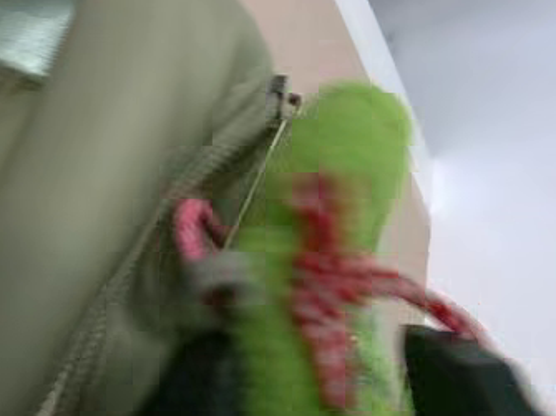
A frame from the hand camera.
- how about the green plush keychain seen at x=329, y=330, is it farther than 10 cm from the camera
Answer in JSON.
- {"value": false}
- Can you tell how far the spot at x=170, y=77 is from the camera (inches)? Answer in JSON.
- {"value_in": 3.7}
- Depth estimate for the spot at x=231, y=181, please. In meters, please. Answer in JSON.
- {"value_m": 0.112}
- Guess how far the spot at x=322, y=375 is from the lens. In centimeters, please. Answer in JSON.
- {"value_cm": 8.2}
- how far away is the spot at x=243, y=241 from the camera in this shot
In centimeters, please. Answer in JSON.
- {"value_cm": 9.6}
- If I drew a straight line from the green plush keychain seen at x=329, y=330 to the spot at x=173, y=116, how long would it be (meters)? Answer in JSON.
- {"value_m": 0.037}
